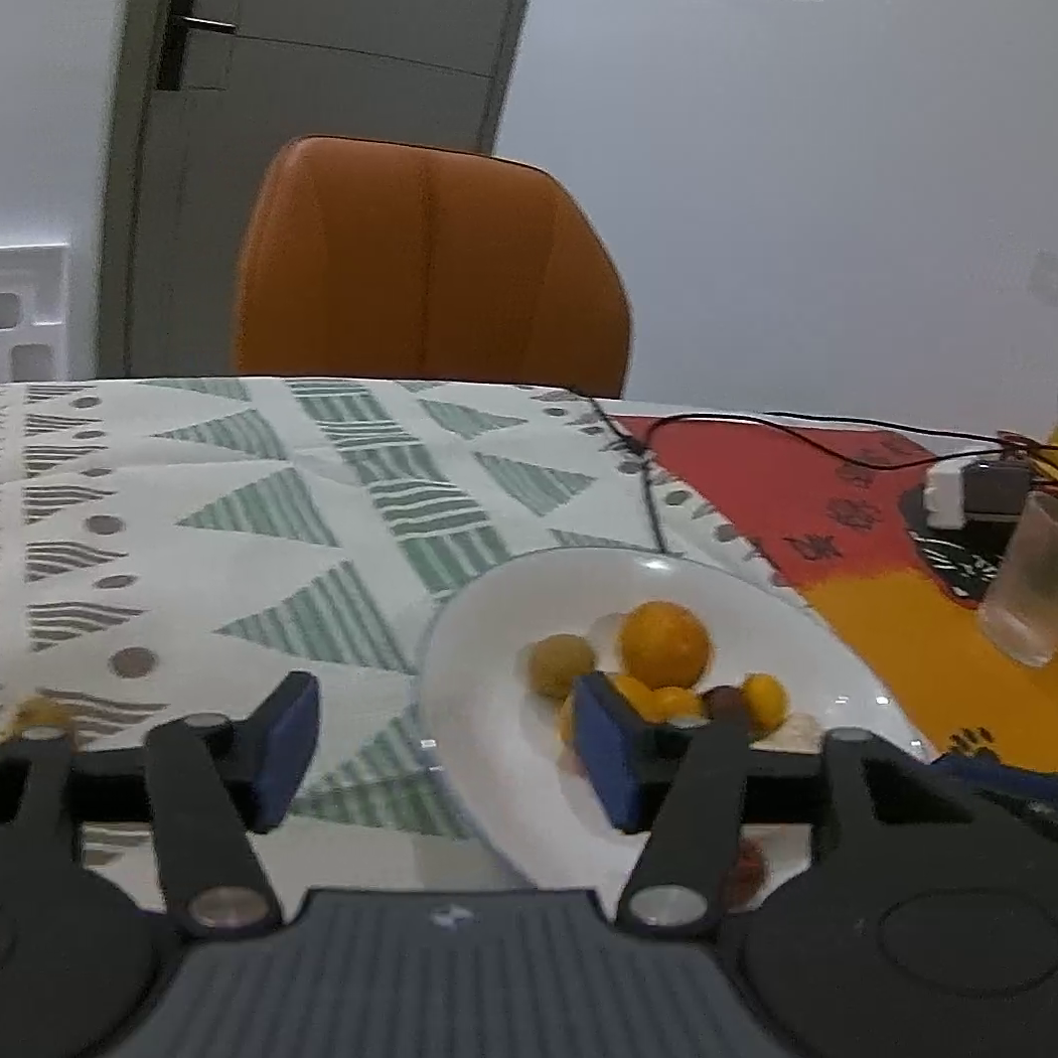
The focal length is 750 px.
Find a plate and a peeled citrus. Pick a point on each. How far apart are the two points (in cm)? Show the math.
Plate: at (498, 753), depth ~ 25.4 cm
Peeled citrus: at (666, 648), depth ~ 29.0 cm
Gap across the image ~ 7.6 cm
Depth gap = 29.0 - 25.4 = 3.6 cm
Distance = sqrt(gap across the image**2 + depth gap**2) = sqrt(7.6**2 + 3.6**2) = 8.4 cm
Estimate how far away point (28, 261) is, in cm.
136.7
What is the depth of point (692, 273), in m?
1.165
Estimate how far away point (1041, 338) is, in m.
0.633
